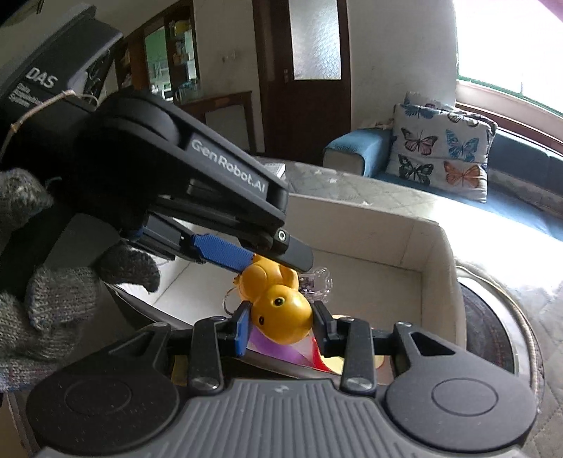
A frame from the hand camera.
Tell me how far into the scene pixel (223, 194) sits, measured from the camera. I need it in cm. Approximately 8.8 cm.
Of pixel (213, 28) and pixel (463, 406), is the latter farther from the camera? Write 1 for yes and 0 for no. 0
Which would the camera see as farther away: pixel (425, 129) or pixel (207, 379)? I'd go with pixel (425, 129).
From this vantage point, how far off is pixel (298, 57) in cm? About 199.0 cm.
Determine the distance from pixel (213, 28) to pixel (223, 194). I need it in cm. My estimate is 287.2 cm.
